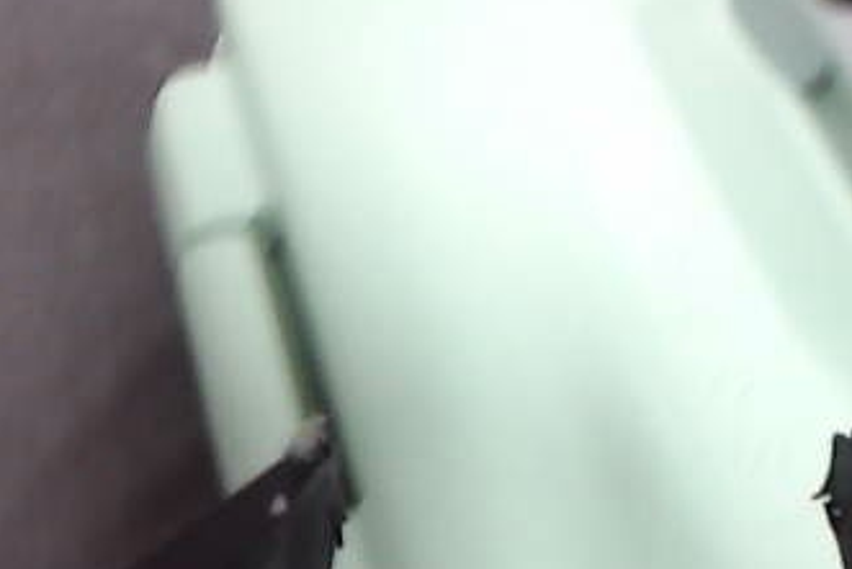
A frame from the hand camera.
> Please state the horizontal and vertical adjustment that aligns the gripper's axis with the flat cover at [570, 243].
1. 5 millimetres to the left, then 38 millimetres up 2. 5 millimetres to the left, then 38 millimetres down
2.
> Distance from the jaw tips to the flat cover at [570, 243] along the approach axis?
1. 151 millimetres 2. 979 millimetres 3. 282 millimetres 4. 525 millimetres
1.
